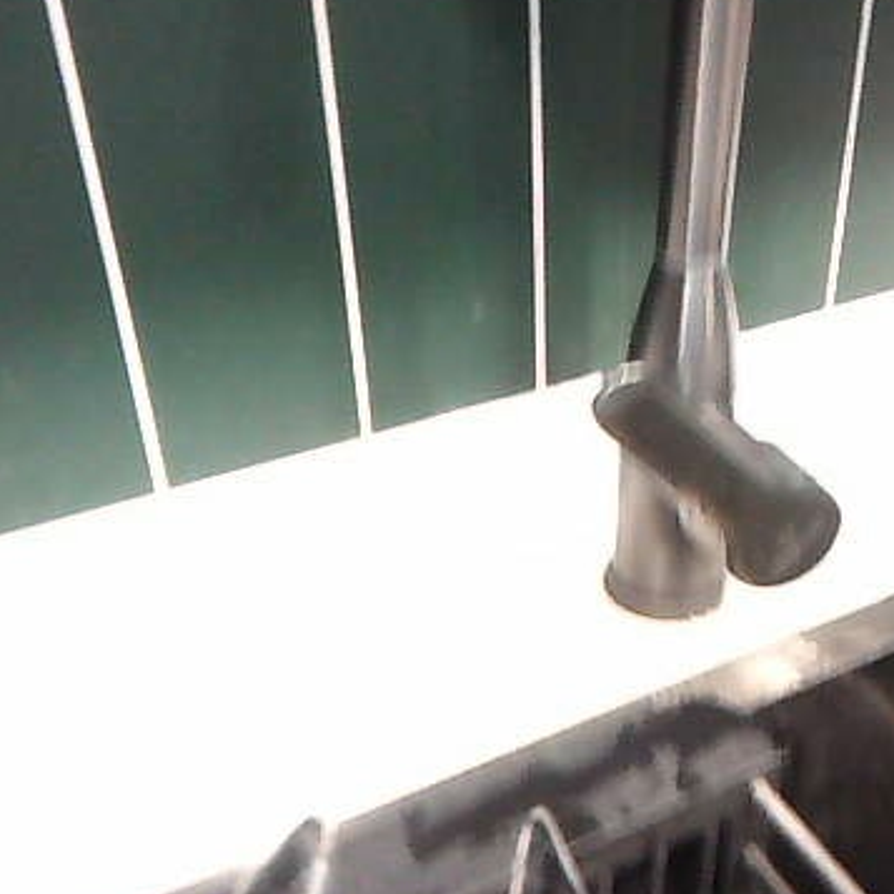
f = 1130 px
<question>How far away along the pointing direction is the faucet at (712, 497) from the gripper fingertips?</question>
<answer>About 21.6 centimeters</answer>
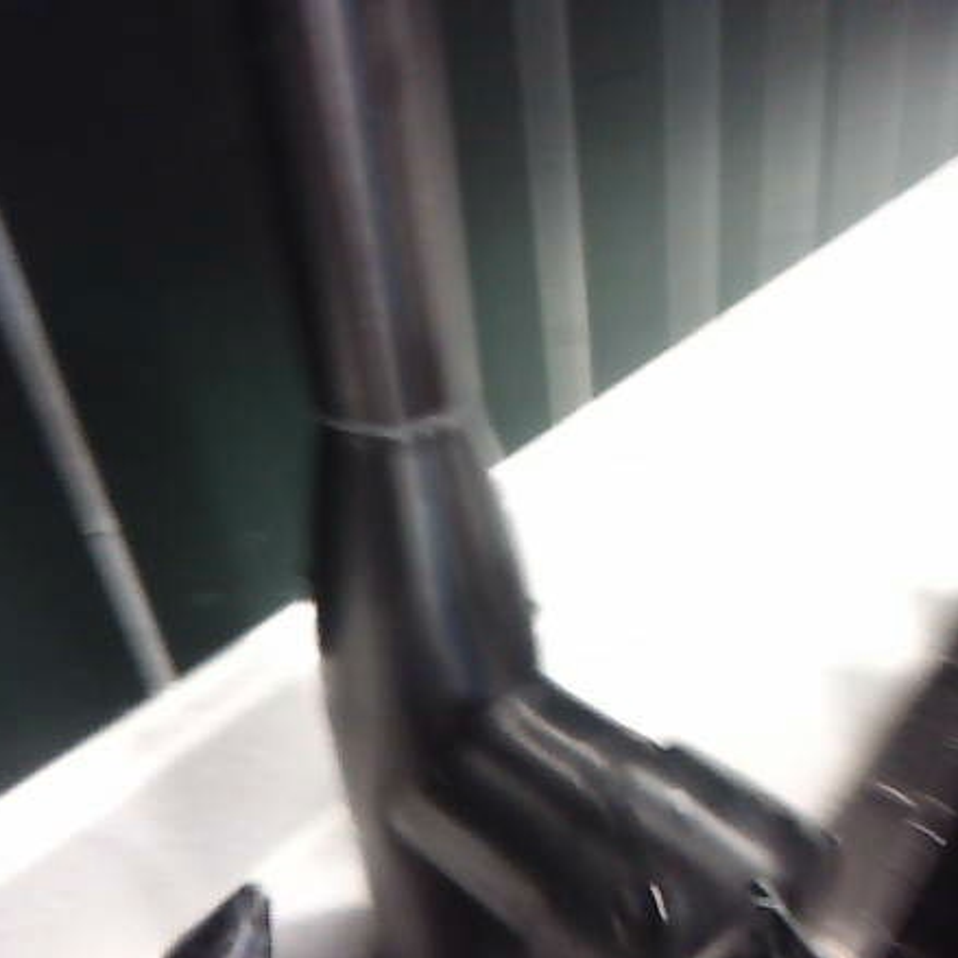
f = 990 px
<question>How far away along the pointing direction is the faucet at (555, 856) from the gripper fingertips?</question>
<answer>About 4.8 centimeters</answer>
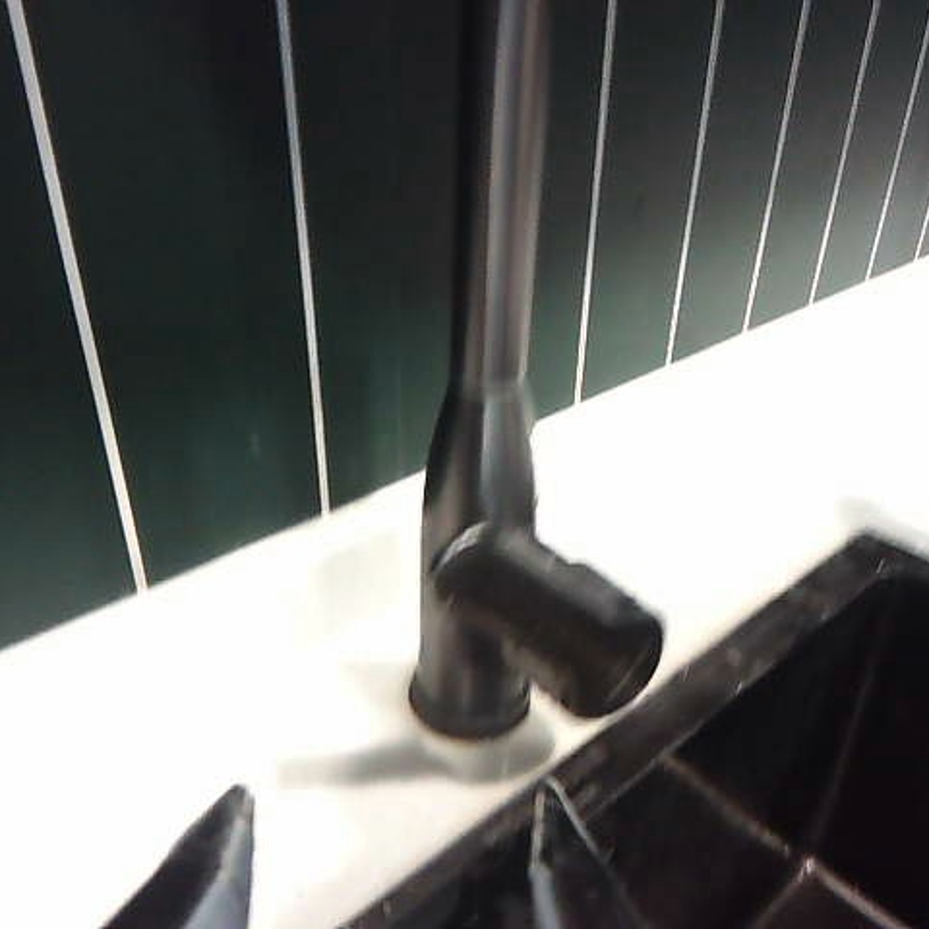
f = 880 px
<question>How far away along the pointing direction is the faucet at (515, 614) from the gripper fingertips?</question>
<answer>About 11.4 centimeters</answer>
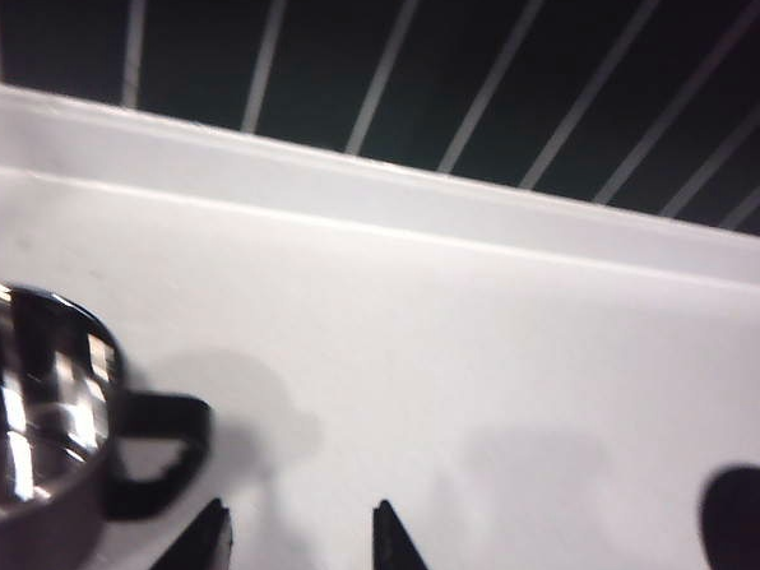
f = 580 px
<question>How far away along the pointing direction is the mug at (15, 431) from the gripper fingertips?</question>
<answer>About 12.3 centimeters</answer>
